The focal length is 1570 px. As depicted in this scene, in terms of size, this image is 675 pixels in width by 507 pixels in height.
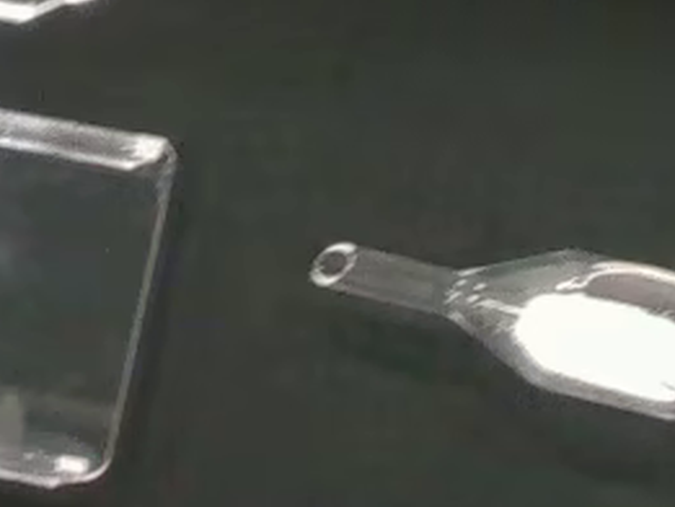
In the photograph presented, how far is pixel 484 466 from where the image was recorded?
393 mm

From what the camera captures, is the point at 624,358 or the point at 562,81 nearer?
the point at 624,358

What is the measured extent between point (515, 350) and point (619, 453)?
3.5 cm

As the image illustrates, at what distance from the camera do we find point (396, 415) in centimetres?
39.6

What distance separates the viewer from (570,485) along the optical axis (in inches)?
15.51

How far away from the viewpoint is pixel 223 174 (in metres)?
0.421

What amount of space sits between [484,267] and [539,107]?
0.184 feet

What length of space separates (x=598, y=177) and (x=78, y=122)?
14.2 centimetres

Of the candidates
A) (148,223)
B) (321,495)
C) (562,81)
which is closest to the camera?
(321,495)

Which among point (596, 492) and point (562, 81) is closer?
point (596, 492)

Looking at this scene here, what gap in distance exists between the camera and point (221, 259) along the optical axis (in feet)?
1.342

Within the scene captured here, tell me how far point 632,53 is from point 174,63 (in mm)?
131

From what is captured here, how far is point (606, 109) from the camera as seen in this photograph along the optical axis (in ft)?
1.462

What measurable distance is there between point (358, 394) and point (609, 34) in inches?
5.38

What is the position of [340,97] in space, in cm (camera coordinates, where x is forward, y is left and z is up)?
(43.7, -0.1, 4.3)

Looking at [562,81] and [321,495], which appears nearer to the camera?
[321,495]

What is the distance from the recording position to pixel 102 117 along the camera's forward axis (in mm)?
424

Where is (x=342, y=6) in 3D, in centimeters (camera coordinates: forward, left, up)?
(45.2, -0.2, 7.1)

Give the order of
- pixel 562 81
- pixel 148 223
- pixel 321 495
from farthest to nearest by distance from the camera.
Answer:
pixel 562 81
pixel 148 223
pixel 321 495

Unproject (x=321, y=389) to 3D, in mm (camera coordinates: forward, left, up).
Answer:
(396, 4, -34)

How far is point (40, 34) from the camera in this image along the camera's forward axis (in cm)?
43.4

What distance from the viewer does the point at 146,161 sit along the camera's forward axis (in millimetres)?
418

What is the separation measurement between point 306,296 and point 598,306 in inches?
2.90
